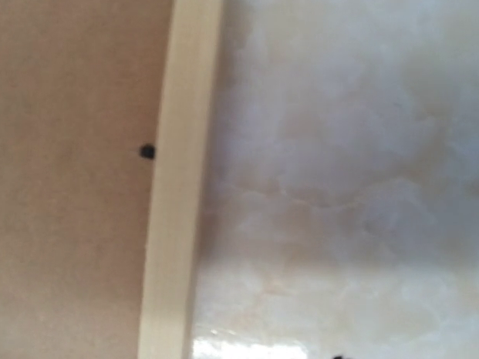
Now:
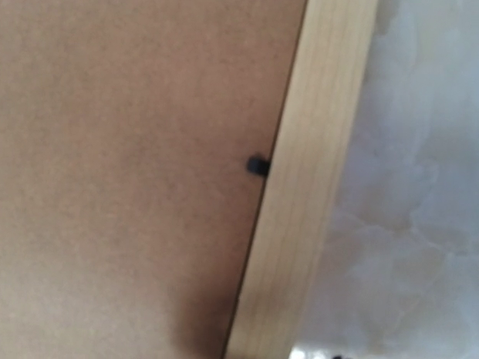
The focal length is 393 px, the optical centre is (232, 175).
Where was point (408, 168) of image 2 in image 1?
[271, 145]
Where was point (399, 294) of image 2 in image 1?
[279, 242]
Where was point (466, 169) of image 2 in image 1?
[318, 141]
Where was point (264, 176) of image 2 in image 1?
[153, 159]
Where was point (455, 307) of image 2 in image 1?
[327, 249]
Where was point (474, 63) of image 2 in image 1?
[316, 60]
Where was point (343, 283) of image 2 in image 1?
[233, 238]
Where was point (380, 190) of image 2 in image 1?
[251, 164]
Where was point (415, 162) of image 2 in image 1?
[276, 140]
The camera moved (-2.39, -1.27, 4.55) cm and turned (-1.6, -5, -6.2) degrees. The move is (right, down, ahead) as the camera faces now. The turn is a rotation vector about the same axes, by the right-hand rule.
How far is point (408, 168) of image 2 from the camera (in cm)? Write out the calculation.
In image 1: (271, 145)
Lens distortion: too large to triangulate
Depth by eye ≈ 12.1 cm
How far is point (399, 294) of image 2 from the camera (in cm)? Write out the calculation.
In image 1: (279, 242)
Lens distortion: too large to triangulate
Depth by eye ≈ 12.3 cm
